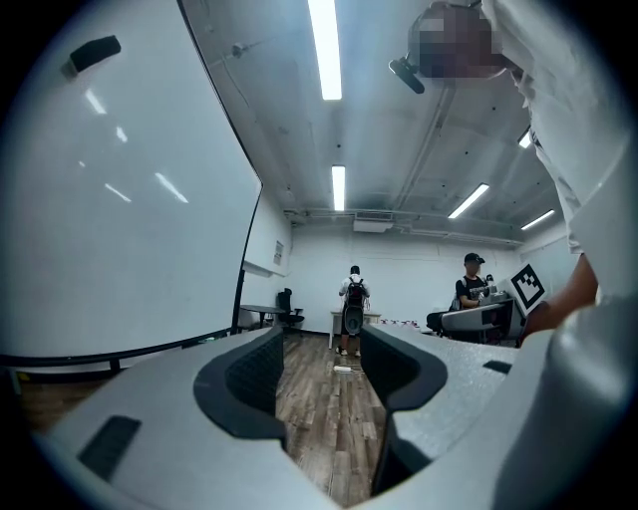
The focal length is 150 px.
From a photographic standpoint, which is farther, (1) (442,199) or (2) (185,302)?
(1) (442,199)

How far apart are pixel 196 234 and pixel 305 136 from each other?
2.479m

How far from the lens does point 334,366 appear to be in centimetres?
200.4

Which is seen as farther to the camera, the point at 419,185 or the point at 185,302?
the point at 419,185

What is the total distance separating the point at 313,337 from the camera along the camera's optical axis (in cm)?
347.0

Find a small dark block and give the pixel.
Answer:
[95, 51]

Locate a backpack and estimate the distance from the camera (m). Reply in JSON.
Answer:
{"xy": [353, 303], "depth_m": 2.541}

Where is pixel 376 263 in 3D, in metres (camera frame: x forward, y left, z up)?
(4.062, -1.551, -0.280)

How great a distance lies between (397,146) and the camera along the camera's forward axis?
218.4cm

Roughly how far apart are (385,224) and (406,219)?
70.4 centimetres

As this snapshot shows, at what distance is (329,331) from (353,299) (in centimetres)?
174.8

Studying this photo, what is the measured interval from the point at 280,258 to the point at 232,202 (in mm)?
3311

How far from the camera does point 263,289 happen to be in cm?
315.3

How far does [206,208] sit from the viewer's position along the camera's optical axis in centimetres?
48.5

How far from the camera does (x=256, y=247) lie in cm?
272.7

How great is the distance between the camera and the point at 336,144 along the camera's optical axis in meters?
2.271

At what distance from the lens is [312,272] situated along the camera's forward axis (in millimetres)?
4228

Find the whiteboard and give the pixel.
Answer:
[120,198]

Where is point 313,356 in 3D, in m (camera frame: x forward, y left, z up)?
(2.336, 0.126, -1.797)
